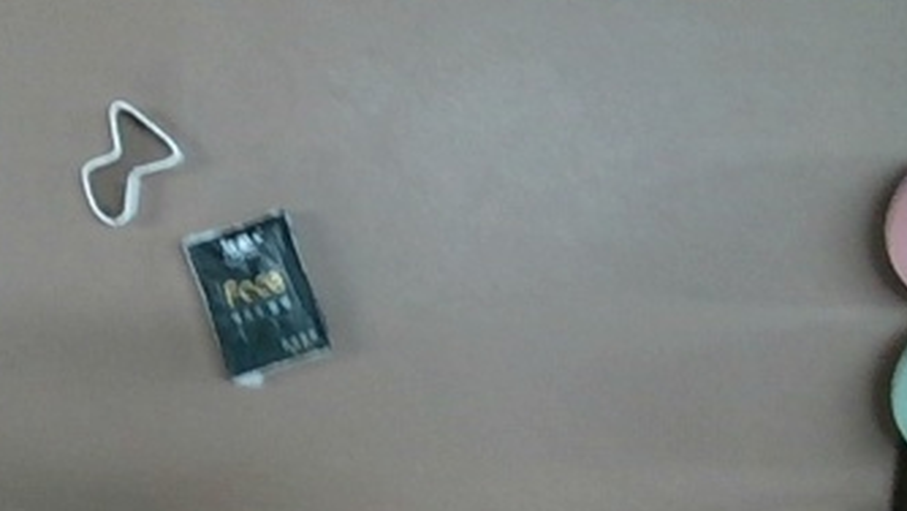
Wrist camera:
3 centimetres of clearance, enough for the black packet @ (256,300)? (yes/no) No
